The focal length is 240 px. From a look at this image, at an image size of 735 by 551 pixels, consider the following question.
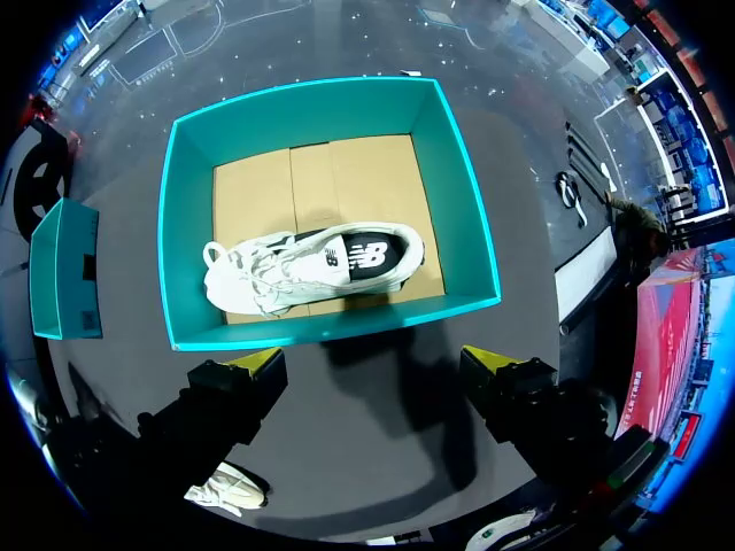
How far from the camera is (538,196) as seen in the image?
1.395 feet

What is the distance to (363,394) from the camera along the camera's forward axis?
0.34 metres

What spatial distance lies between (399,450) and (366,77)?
22.83 inches

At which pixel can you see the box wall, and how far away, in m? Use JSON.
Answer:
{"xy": [184, 230], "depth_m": 0.247}

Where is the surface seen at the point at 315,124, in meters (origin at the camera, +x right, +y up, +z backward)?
(-0.087, 0.211, -0.316)

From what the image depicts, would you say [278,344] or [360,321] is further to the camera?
[360,321]

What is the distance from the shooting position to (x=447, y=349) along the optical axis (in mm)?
367

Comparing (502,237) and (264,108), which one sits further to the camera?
(502,237)

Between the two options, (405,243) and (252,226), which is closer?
(405,243)

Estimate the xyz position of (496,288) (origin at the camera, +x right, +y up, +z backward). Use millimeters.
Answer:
(133, -26, -238)

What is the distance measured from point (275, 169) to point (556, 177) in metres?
1.92

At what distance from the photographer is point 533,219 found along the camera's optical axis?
0.42m

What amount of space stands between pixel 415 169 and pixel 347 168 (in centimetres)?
11.3

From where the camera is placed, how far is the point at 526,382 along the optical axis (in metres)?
0.06

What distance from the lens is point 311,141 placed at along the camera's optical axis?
0.36m

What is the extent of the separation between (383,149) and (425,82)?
14.4 cm

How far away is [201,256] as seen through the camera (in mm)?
289

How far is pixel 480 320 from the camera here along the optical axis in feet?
1.24
